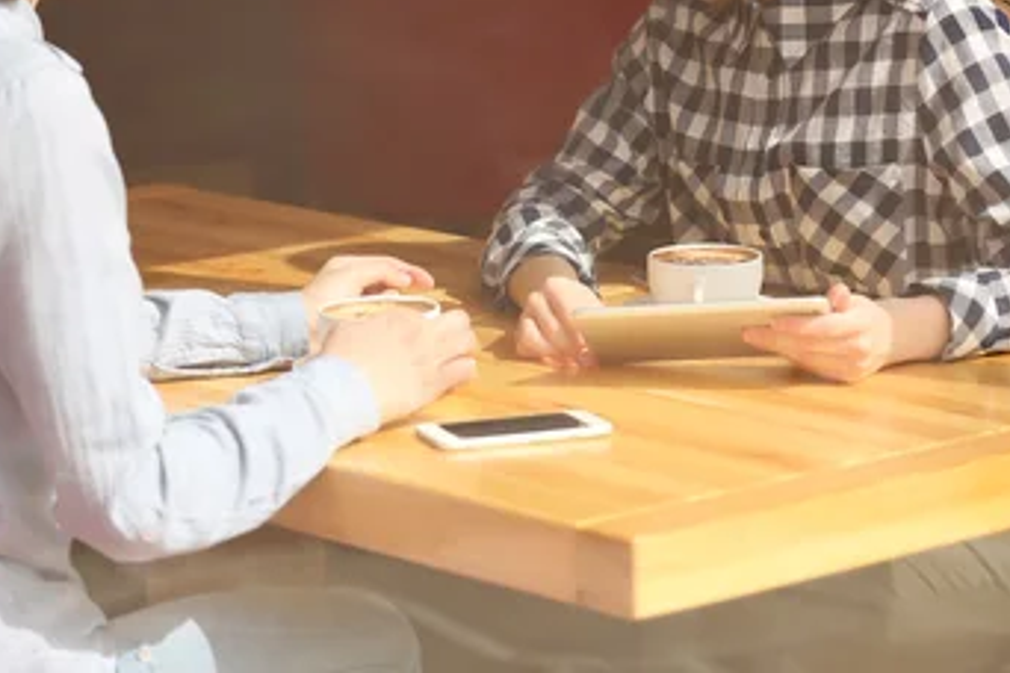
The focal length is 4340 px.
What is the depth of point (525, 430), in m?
3.528
